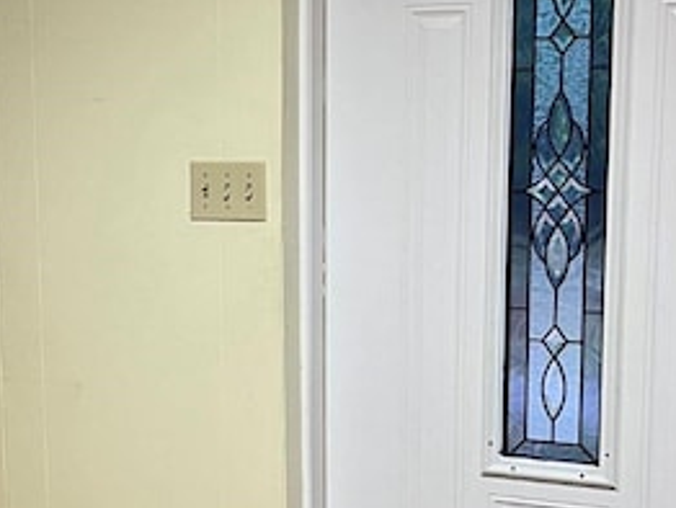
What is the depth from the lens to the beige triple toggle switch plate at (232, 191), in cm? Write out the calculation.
Edges: (189, 191), (266, 191)
Real span parallel to the image plane ≈ 14.2 cm
Apparent span = 266 - 189 = 77 px
Focal length ≈ 1670 px
Depth = focal length * real span / apparent span = 1670 * 14.2 / 77 = 308.0 cm
